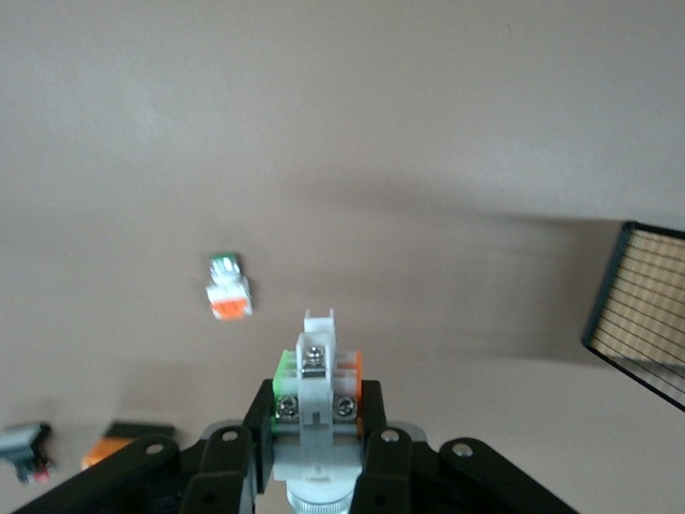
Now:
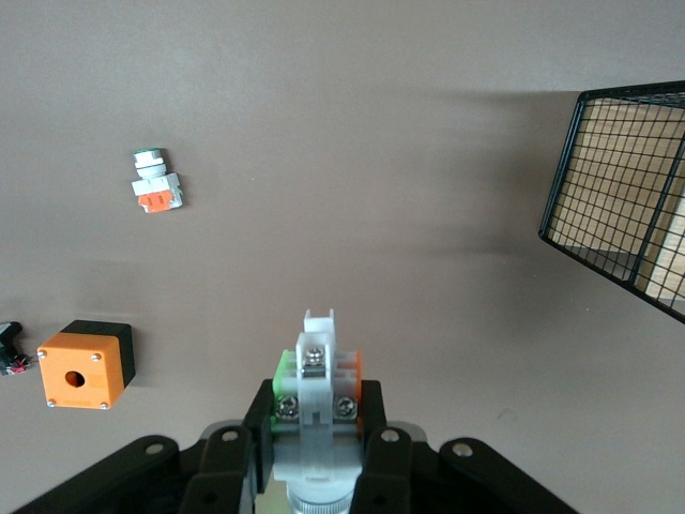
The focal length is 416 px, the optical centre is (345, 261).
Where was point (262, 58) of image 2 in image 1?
[344, 175]
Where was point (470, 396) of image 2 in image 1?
hidden
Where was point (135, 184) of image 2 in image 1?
[209, 290]
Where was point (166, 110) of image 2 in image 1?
[243, 217]
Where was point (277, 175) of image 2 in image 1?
[346, 282]
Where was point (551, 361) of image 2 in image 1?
[585, 459]
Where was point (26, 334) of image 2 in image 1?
[54, 436]
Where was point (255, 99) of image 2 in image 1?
[333, 211]
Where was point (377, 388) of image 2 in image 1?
on the gripper
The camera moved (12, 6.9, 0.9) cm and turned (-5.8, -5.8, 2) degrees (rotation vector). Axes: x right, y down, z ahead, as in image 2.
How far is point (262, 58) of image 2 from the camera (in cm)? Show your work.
In image 1: (344, 175)
Lens distortion: small
Corrected for the turn = (344, 175) rotated by (5.8, 5.8, -2) degrees = (383, 129)
Parallax in x = 383 − 262 = 121 px
Pixels from centre = 383 − 345 = 38 px
Depth = (focal length × move right − pixels from centre × move ahead) / parallax = (416 × 12 − 38 × 0.9) / 121 = (4992 − 34.2) / 121 = 4957.8 / 121 = 41.0 cm
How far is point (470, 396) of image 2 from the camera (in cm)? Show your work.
In image 1: hidden, so can't triangulate
Estimated depth ≈ 54.3 cm
